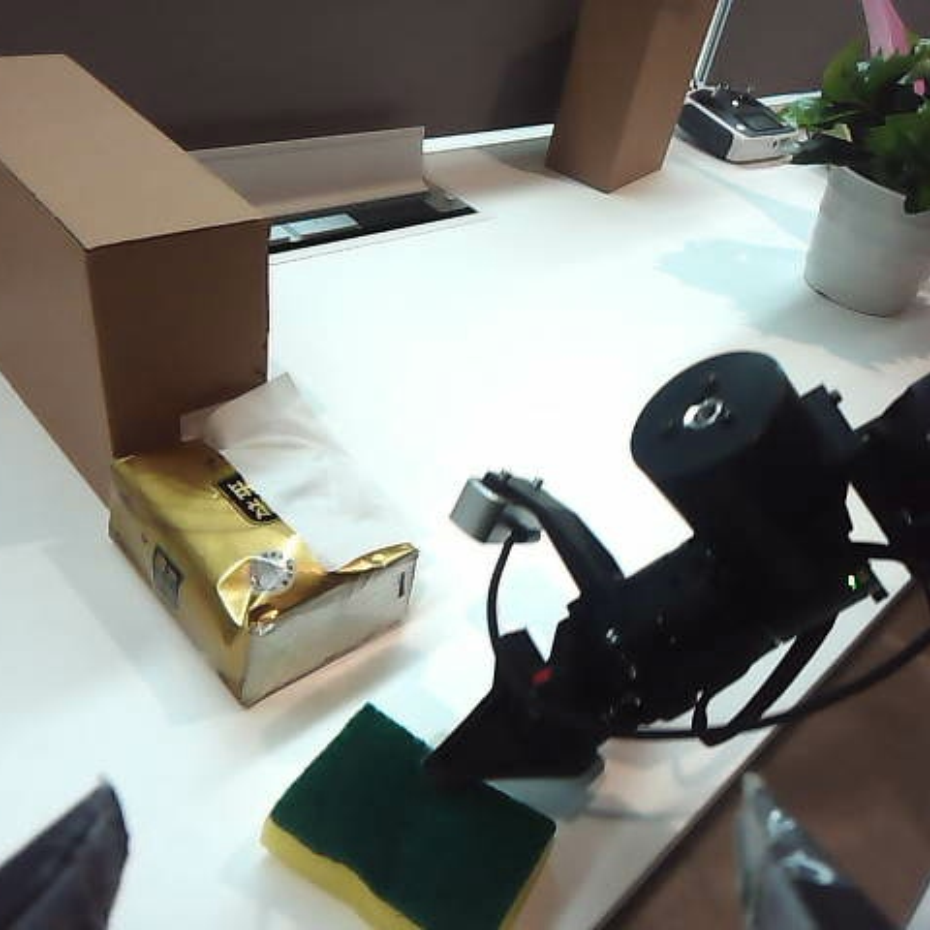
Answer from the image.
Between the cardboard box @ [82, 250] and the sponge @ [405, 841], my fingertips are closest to the sponge.
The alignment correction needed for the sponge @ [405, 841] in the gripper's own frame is 37 mm to the left and 230 mm down.
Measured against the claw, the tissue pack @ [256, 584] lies left.
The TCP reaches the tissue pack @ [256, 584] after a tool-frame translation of 113 mm to the left, 166 mm down and 266 mm forward.
